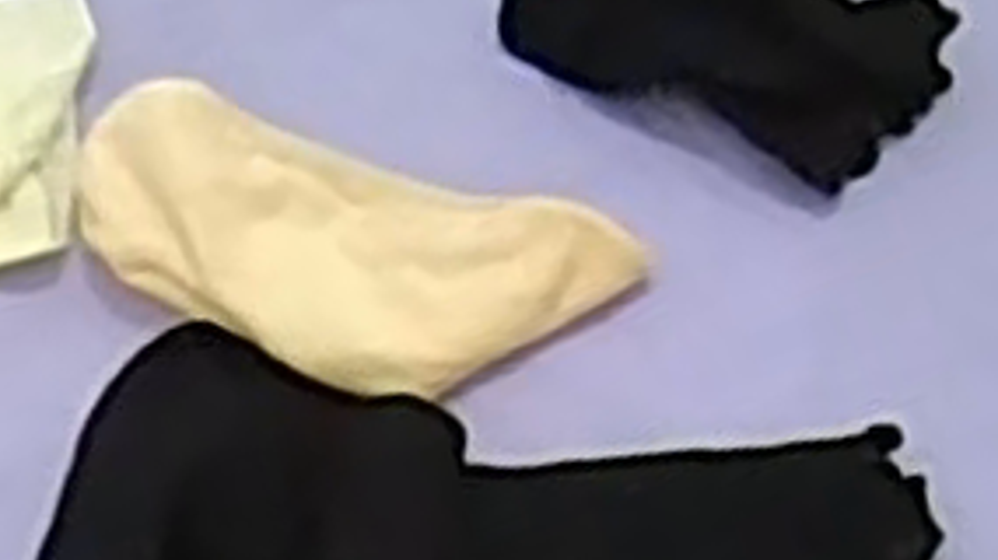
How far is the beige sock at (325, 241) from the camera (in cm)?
61.8
